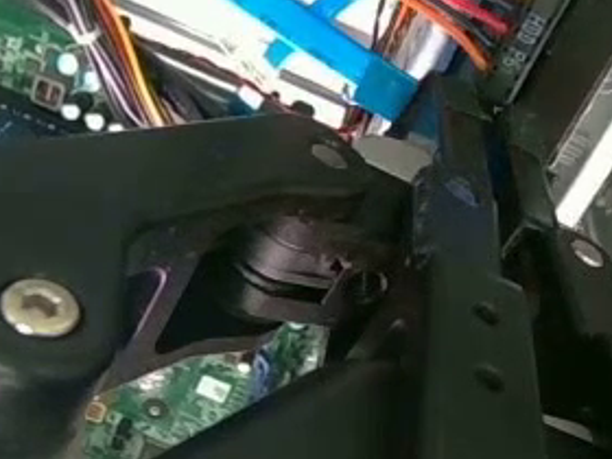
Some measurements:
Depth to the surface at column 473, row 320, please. It's 0.088 metres away.
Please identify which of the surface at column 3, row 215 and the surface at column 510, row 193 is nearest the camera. The nearer one is the surface at column 3, row 215.
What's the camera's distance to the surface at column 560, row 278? About 0.115 metres from the camera.
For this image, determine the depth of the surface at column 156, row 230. The depth is 0.088 metres.
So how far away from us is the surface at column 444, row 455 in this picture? It's roughly 0.070 metres from the lens.
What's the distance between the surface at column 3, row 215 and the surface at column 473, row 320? roughly 0.046 metres
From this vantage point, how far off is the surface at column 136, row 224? 0.087 metres, roughly.
